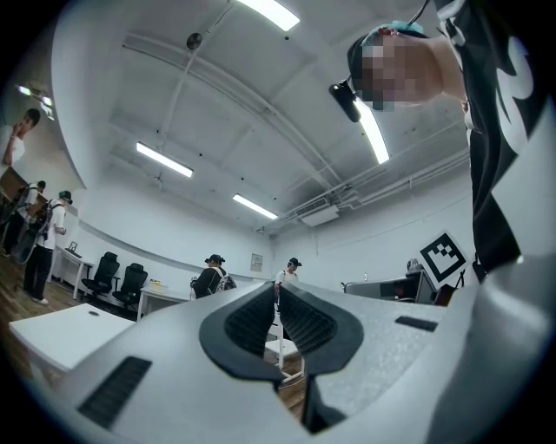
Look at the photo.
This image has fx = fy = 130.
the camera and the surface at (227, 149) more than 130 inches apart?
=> Nope.
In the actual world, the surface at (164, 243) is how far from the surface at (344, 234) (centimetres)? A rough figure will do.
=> 429
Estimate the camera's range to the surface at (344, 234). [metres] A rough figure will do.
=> 3.02
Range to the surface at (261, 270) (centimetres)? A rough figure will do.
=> 403
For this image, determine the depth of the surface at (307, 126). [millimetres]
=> 1919
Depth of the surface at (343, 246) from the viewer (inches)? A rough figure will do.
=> 116
